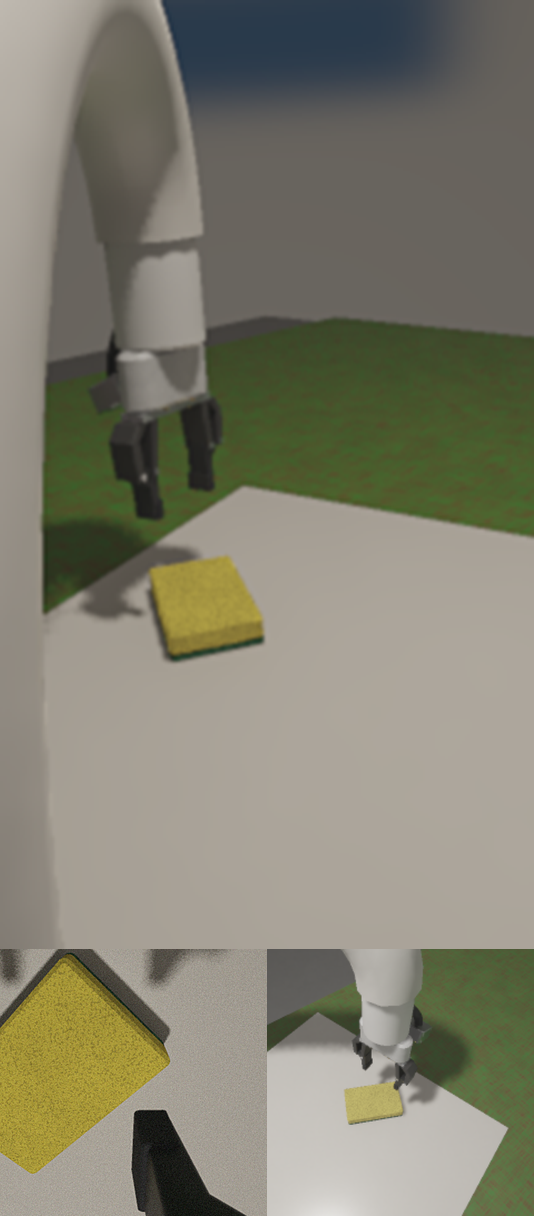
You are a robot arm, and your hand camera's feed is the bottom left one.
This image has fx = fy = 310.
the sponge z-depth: 15.7 cm
